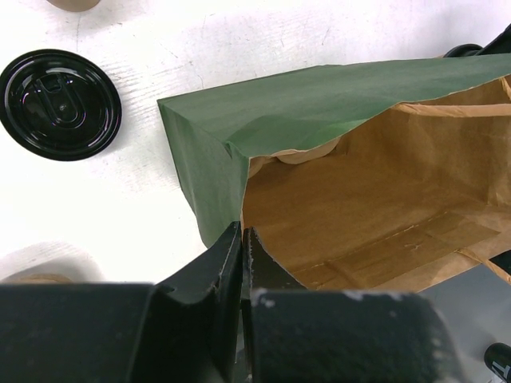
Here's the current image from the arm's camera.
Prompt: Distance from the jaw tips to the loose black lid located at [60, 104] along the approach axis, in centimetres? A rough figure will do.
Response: about 15 cm

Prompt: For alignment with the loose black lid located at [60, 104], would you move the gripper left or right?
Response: left

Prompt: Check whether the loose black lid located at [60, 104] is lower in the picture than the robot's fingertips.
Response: no

